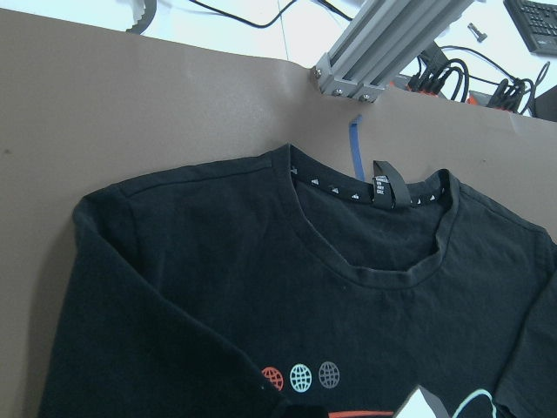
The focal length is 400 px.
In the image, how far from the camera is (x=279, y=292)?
0.30 m

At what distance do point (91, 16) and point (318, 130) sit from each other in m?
0.28

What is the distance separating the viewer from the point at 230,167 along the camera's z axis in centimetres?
31.8

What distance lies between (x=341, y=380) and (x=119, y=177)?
21.6 cm

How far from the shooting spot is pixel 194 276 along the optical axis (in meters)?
0.28

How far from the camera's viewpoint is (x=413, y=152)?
42.3 centimetres

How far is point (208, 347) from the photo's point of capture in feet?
0.76

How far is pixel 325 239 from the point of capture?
13.12 inches

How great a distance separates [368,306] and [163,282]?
0.16 m

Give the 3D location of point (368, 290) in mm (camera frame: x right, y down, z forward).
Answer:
(73, 64, 330)

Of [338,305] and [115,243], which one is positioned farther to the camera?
[338,305]

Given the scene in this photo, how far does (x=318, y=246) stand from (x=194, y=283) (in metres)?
0.10

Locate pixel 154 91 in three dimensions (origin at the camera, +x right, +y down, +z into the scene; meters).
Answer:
(-0.098, -0.095, 0.320)

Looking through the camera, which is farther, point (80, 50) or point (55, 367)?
point (80, 50)

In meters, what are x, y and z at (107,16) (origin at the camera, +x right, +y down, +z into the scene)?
(-0.189, -0.216, 0.446)

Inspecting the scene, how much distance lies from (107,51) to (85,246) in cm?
16.3

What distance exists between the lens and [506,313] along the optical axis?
0.39 metres

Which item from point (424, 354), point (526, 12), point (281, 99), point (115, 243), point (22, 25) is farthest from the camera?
point (526, 12)

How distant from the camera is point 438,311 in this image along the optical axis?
1.164 feet

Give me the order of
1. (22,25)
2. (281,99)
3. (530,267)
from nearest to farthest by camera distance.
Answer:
(22,25), (281,99), (530,267)

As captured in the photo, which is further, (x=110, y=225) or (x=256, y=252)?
(x=256, y=252)

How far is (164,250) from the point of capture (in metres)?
0.27

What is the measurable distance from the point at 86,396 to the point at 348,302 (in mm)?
190
